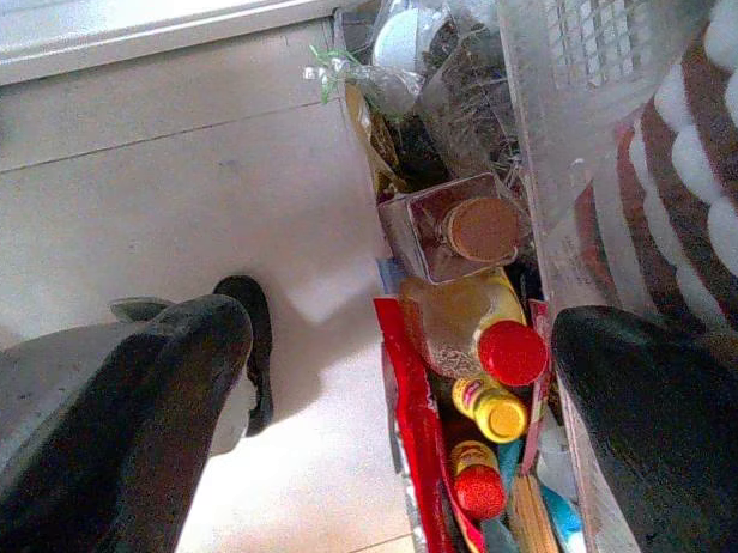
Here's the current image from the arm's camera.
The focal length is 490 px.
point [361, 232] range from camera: 64 centimetres
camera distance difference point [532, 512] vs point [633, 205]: 28 centimetres
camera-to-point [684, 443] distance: 6 centimetres
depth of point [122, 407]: 6 centimetres
